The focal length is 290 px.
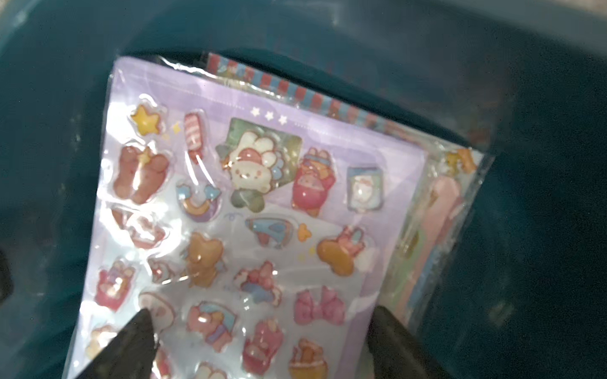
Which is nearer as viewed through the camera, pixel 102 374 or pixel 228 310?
pixel 102 374

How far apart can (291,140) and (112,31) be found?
56 mm

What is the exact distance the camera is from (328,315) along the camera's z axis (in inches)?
3.75

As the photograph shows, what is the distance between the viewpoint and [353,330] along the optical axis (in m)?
0.097

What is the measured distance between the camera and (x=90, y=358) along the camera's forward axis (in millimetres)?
93

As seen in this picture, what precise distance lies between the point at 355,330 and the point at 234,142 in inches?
2.63

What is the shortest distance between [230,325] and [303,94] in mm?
73

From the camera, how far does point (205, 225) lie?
87mm

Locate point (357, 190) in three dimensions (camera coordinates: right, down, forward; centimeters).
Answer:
(1.5, 0.0, 8.8)

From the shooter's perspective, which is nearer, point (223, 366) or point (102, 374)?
point (102, 374)

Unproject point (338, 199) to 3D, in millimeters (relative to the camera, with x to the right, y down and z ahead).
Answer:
(10, 2, 88)

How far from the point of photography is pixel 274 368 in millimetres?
97

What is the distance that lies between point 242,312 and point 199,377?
2.6 cm

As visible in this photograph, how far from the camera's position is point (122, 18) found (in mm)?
65

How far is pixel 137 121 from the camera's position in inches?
3.13

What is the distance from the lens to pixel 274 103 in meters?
0.082

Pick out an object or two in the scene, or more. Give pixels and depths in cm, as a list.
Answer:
- lilac sheet (247, 220): 8.8 cm
- red-and-blue striped sheet (269, 85): 8.8 cm

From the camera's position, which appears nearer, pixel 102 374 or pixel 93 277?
pixel 102 374
